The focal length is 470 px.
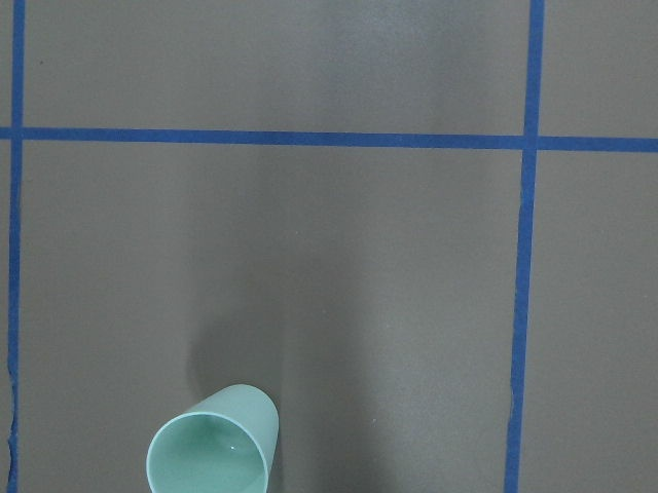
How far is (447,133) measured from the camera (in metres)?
0.354

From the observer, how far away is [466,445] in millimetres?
361

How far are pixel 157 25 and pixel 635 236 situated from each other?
39.5 centimetres

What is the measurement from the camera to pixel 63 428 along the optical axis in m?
0.394

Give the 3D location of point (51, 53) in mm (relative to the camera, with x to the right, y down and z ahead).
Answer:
(-224, -155, 382)

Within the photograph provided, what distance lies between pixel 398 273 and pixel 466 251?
53mm

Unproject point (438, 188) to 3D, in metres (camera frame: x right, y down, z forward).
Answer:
(0.082, -0.042, 0.356)

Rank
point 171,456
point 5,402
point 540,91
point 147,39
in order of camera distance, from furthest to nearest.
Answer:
point 5,402 > point 147,39 > point 540,91 > point 171,456

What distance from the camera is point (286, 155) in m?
0.366

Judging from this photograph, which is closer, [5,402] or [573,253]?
[573,253]

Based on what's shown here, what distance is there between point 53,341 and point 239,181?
0.672 ft

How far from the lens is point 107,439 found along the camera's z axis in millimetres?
390

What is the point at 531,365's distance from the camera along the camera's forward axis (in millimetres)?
354

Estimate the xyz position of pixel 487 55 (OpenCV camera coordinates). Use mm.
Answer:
(117, -139, 348)

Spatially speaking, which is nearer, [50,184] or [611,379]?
[611,379]

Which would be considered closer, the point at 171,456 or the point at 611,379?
the point at 171,456

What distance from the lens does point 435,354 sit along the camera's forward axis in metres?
0.361

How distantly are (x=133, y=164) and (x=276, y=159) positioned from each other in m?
0.116

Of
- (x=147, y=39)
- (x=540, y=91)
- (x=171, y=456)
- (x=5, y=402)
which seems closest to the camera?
(x=171, y=456)

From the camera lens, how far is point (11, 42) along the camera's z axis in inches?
15.14

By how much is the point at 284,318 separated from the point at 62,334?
0.612ft

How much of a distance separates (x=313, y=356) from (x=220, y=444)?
0.332 feet

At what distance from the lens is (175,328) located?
1.249ft
